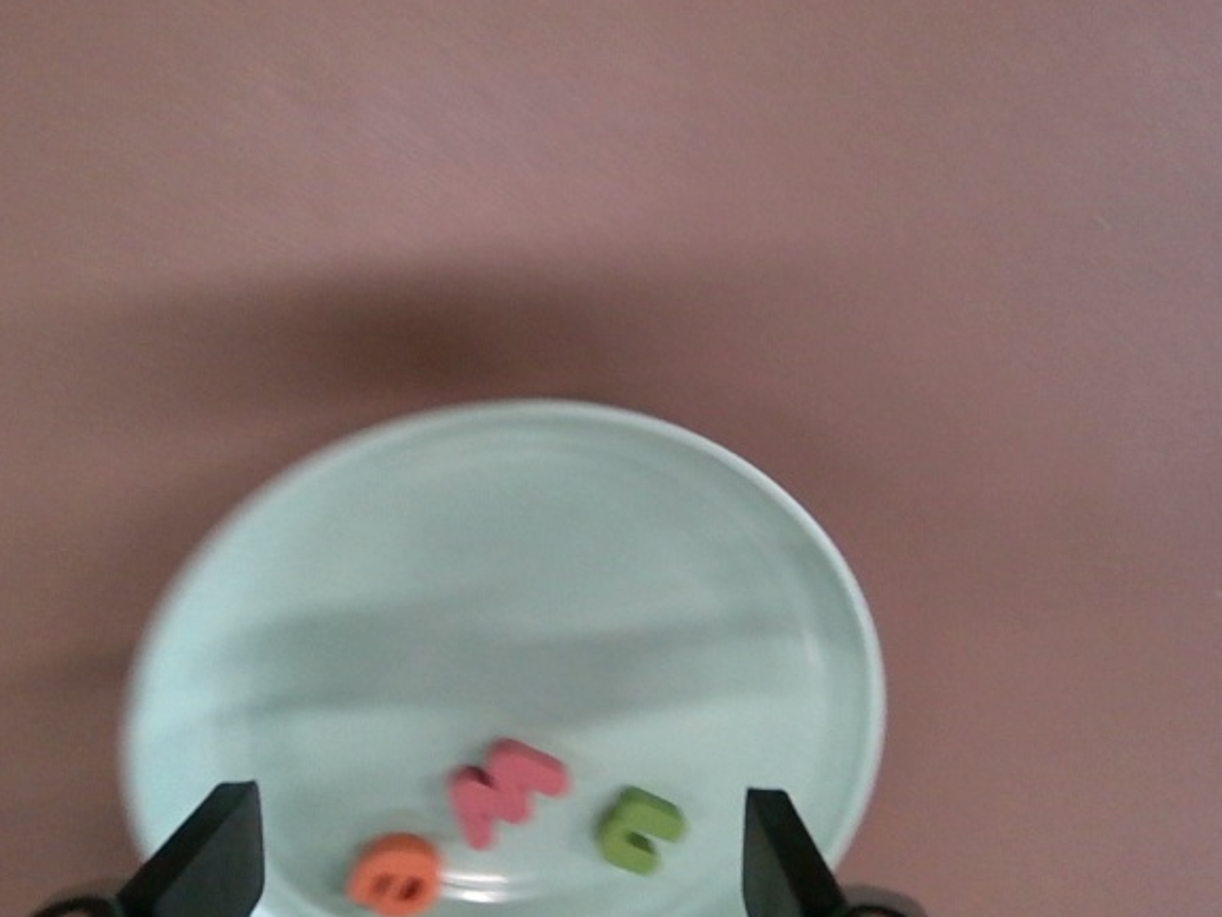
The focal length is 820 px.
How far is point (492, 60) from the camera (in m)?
0.19
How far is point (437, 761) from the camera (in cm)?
23.7
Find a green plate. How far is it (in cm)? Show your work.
Position in the image: (570, 579)
Opposite edges: (130, 706), (882, 706)
Apparent size = 882 - 130 = 752 px
Actual size ≈ 19.4 cm
Distance from the camera = focal length * actual size / apparent size = 820 * 19.4 / 752 = 21.2 cm
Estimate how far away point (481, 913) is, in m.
0.25
